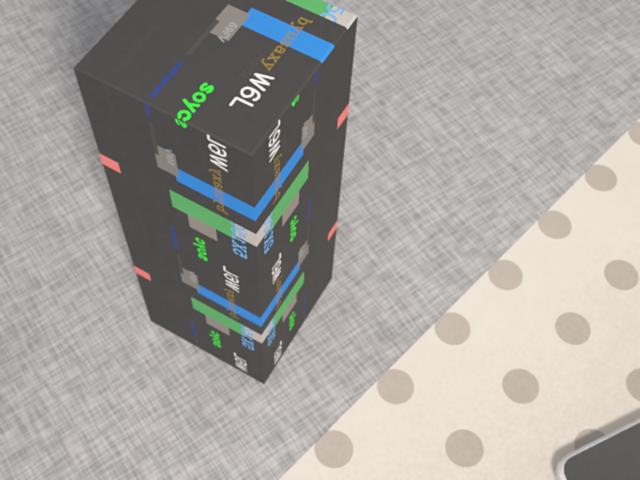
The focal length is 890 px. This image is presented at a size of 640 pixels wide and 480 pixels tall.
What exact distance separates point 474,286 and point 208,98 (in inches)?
9.56

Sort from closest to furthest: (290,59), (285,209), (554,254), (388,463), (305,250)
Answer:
(290,59) → (285,209) → (305,250) → (388,463) → (554,254)

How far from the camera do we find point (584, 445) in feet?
1.48

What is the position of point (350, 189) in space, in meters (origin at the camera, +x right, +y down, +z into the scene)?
(0.018, -0.030, 0.523)

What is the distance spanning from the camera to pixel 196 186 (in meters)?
0.32

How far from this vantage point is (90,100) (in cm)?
31.3

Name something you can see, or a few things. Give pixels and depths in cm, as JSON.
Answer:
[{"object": "box", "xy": [226, 162], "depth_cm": 29.7}]

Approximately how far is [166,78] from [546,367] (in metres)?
0.27

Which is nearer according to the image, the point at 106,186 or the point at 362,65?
the point at 106,186

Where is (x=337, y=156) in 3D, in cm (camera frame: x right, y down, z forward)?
(0.7, -3.6, 38.2)

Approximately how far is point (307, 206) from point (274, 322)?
6.9 cm

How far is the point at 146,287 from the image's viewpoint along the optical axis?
43.7cm

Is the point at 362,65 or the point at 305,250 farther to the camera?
the point at 362,65

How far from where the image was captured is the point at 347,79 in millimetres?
343

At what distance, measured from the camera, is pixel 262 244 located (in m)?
0.34

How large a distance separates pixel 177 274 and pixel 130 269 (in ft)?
0.33

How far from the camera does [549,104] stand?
1.837 ft

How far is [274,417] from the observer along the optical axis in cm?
45.2
